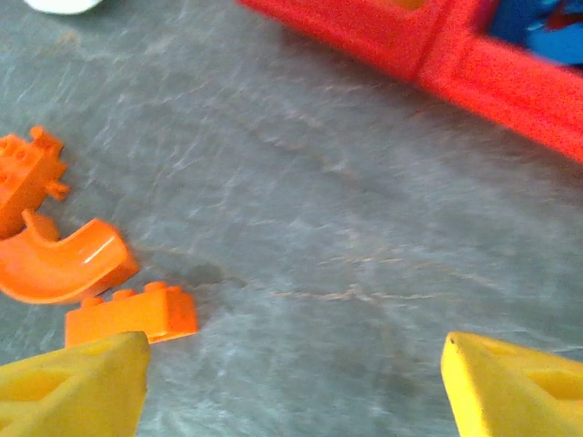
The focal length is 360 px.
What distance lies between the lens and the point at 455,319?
164 millimetres

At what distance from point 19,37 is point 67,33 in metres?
0.041

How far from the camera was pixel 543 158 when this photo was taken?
0.592 feet

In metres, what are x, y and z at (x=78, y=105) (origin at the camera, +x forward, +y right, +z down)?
(0.239, -0.147, -0.075)

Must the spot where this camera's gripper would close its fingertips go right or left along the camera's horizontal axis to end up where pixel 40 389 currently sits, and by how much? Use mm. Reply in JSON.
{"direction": "left", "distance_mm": 52}

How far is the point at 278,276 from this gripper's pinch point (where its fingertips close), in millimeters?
90

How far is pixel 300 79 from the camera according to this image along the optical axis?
21.8 centimetres

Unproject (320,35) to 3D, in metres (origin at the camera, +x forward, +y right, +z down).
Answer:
(0.193, 0.014, -0.098)

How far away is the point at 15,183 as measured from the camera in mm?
203

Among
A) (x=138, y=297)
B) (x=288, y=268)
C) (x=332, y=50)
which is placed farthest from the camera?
(x=332, y=50)

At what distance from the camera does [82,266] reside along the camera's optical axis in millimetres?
186

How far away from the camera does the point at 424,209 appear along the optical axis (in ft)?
0.596

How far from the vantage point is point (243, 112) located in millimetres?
217

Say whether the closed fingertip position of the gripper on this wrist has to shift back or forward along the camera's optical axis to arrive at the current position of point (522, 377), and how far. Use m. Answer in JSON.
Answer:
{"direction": "back", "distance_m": 0.026}

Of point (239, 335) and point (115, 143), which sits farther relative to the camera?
point (115, 143)

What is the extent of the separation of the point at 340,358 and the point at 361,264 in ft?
0.150

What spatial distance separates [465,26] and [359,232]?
104mm

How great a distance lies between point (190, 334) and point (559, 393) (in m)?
0.154

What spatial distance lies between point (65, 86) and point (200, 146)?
0.120 metres

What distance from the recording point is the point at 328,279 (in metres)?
0.178

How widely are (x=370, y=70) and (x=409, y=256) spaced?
0.114 metres

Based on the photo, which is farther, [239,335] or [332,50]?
[332,50]

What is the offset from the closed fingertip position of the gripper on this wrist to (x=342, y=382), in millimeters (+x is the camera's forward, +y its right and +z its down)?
(69, 21, 42)

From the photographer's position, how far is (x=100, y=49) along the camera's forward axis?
0.828 ft

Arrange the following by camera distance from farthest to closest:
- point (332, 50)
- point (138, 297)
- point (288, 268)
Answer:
1. point (332, 50)
2. point (288, 268)
3. point (138, 297)

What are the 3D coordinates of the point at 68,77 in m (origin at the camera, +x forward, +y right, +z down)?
(0.249, -0.160, -0.097)

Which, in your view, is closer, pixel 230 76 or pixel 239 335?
pixel 239 335
